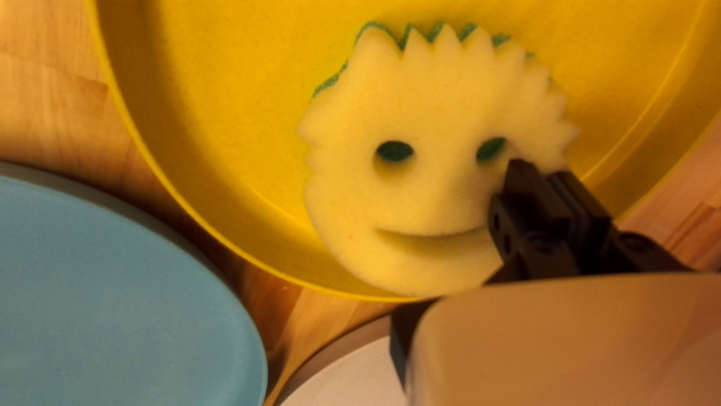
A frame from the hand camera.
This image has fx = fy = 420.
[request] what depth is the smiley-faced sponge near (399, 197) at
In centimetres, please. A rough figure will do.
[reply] 15 centimetres
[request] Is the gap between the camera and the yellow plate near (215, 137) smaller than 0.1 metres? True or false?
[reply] false
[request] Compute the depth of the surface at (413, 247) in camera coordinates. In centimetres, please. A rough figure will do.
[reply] 16 centimetres
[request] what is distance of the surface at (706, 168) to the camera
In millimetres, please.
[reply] 242 millimetres
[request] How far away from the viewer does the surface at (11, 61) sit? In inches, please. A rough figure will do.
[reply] 6 inches
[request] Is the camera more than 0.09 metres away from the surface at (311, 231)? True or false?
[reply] true
